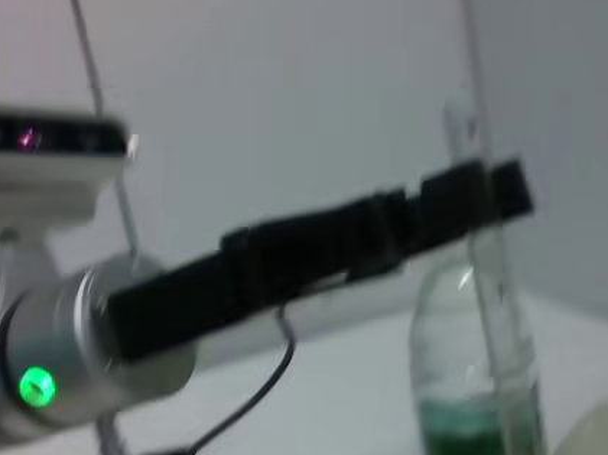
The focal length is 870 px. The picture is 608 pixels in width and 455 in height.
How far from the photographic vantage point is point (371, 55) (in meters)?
0.827

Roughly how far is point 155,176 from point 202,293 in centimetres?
48.7

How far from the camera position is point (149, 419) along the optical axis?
72.4cm

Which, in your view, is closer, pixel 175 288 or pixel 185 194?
pixel 175 288

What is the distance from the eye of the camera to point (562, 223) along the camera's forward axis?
0.773m

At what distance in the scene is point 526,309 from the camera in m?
0.805

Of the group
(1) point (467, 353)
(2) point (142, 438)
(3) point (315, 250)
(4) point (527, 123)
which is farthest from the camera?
(4) point (527, 123)

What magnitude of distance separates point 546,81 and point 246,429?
0.386m

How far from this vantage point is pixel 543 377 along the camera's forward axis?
0.643 metres

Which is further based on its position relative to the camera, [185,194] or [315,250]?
[185,194]

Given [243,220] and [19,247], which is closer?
[19,247]

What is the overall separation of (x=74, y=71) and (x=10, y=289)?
16.38 inches

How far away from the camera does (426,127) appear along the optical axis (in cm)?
85.1

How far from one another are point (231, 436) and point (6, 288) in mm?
310

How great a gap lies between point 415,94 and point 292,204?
0.160m

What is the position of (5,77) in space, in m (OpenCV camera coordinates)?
(-0.242, -0.122, 0.746)

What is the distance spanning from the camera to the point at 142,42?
0.776m

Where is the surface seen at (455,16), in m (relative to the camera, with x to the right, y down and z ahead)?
(0.146, -0.203, 0.842)

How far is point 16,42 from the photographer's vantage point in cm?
74.8

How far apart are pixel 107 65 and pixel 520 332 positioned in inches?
19.65

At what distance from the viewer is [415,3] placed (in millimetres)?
831

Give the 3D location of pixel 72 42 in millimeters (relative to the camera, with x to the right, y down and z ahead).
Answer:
(-192, -155, 761)

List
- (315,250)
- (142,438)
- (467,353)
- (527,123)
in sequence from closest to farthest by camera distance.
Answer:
(315,250) < (467,353) < (142,438) < (527,123)
